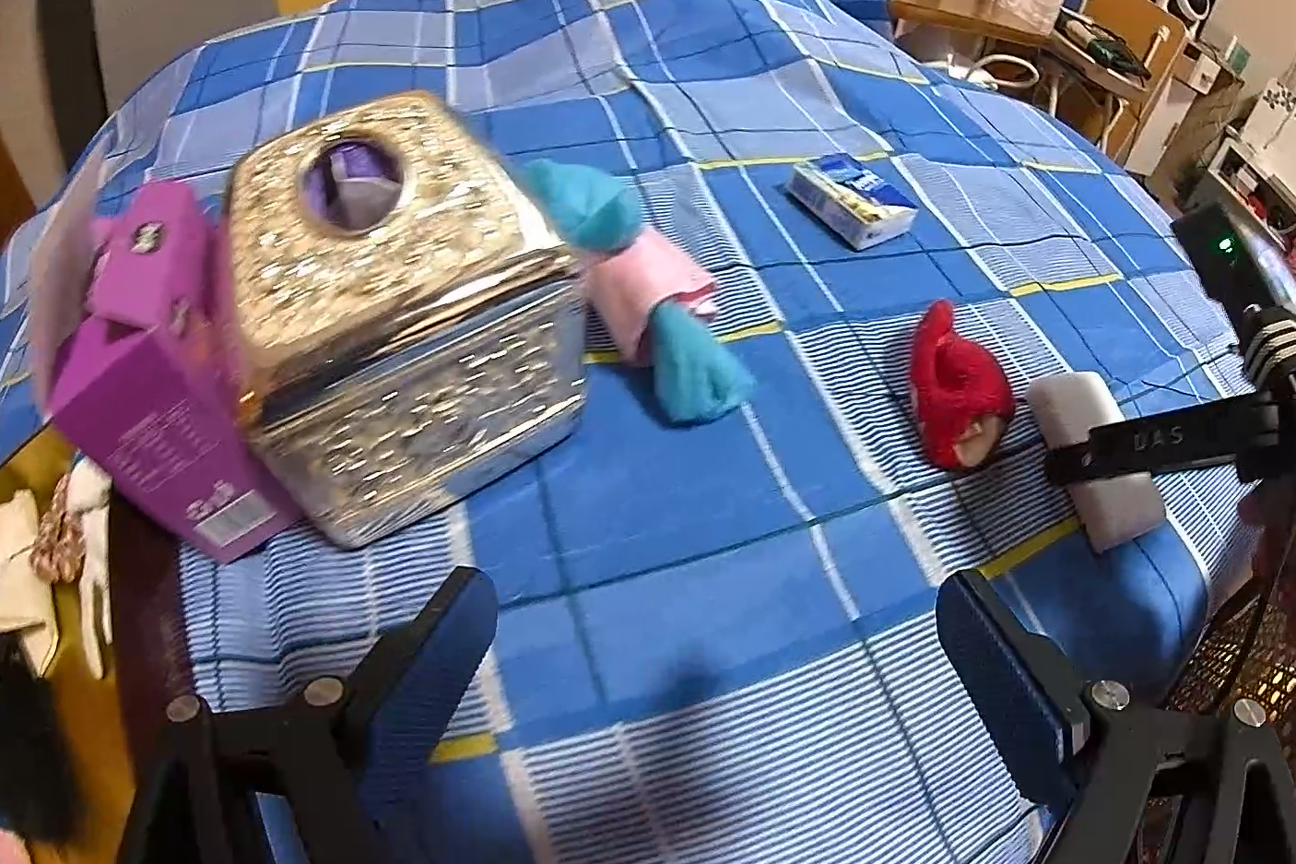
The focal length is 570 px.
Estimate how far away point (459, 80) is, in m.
0.469
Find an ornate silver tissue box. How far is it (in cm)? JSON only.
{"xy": [399, 309], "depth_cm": 13.6}
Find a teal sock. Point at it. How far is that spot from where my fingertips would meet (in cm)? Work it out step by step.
Where the fingertips would meet: at (713, 558), depth ≈ 13.1 cm
Teal sock: at (701, 379), depth ≈ 22.9 cm
Forward = object depth - fingertip depth = 22.9 - 13.1 = 9.8 cm
Right of the fingertips ≈ -0.5 cm
Down from the fingertips ≈ -4.7 cm
Straight-line distance = √(forward² + right² + down²) = √(9.8² + (-0.5)² + (-4.7)²) = 10.9 cm
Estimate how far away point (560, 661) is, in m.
0.177
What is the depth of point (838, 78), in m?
0.466
